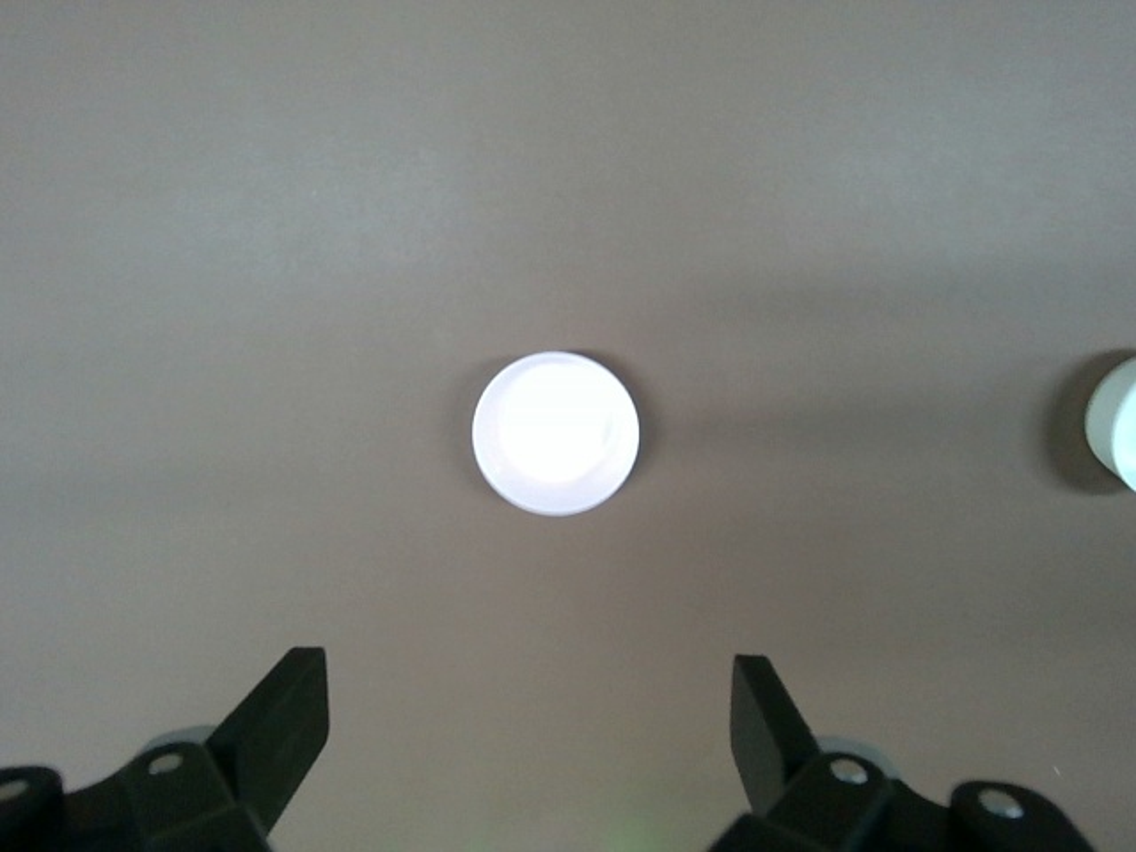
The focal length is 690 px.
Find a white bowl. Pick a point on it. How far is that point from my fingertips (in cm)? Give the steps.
Where the fingertips would meet: at (530, 693), depth ≈ 16.4 cm
White bowl: at (554, 418), depth ≈ 53.0 cm
Forward = object depth − fingertip depth = 53.0 − 16.4 = 36.6 cm
Right of the fingertips ≈ -0.4 cm
Down from the fingertips ≈ -7.4 cm
Total distance = √(forward² + right² + down²) = √(36.6² + (-0.4)² + (-7.4)²) = 37.3 cm
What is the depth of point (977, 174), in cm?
48.9
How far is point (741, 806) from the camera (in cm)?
61.9
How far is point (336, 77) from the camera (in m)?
0.47
